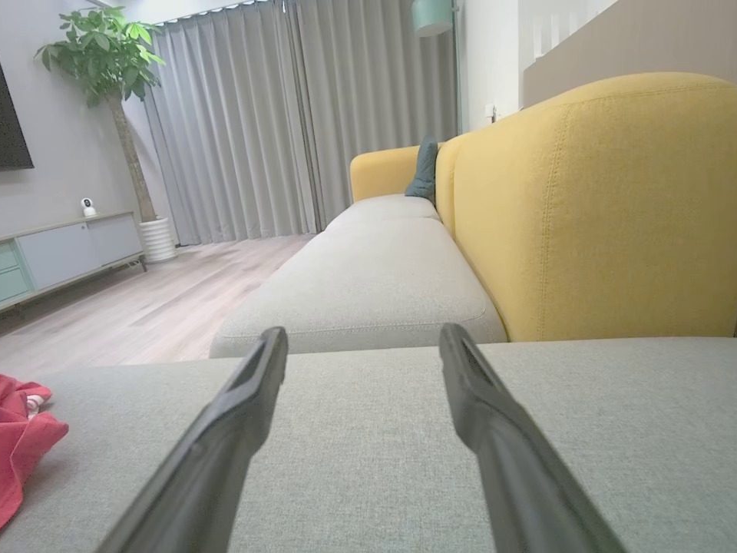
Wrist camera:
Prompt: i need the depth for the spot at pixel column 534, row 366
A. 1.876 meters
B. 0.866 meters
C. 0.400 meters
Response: C.

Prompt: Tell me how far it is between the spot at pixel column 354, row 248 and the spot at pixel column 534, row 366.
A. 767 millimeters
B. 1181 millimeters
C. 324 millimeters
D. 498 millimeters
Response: A.

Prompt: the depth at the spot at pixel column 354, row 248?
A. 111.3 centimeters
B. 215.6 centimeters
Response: A.

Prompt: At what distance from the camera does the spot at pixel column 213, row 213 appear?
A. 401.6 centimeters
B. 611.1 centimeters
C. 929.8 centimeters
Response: A.

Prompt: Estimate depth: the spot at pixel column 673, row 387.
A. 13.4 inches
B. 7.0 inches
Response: A.

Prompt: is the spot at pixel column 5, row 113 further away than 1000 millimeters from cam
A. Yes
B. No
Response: A.

